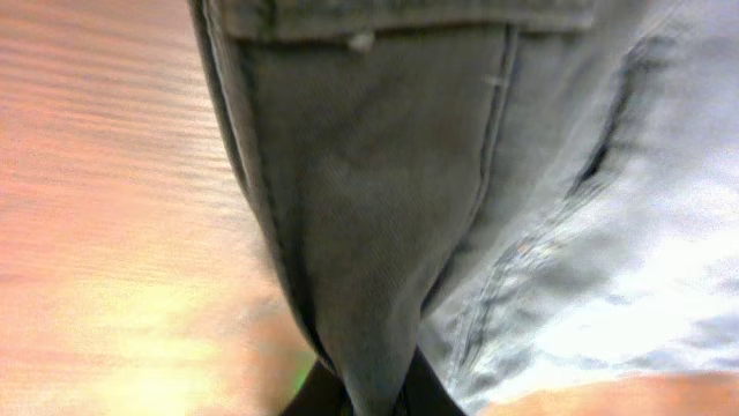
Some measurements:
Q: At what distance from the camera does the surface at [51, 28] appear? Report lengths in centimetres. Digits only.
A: 10
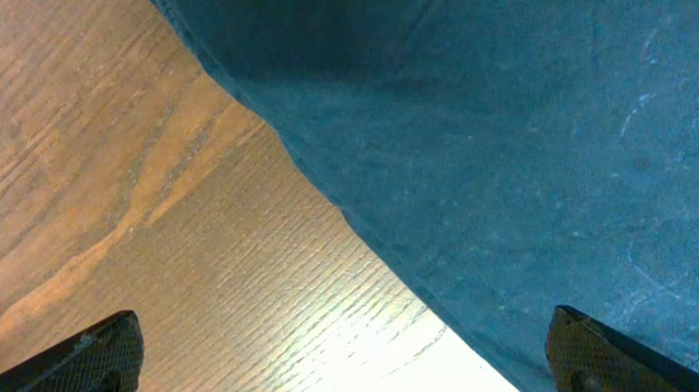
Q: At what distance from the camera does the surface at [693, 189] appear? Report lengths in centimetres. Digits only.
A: 22
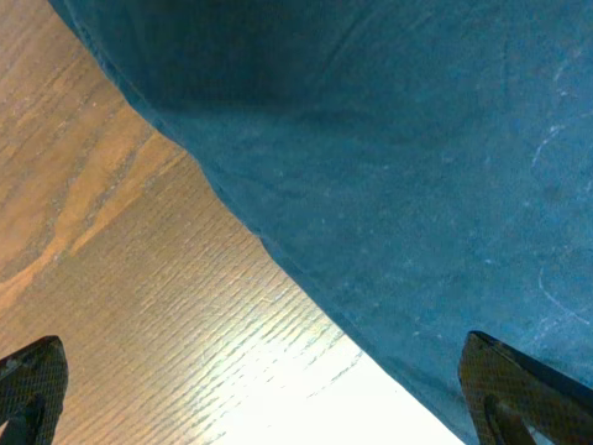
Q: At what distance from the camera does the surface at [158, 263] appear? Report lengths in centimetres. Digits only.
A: 24
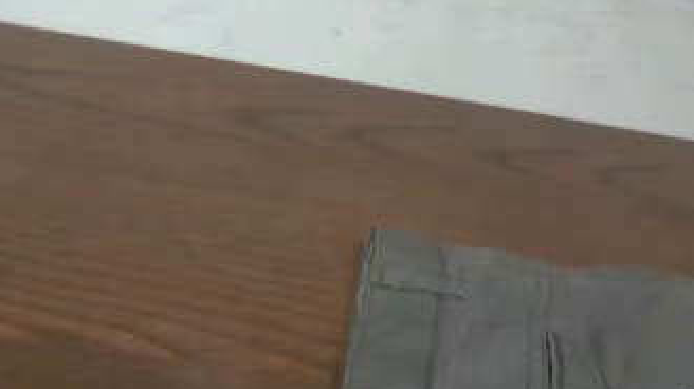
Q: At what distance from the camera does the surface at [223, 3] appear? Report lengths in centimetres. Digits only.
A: 55
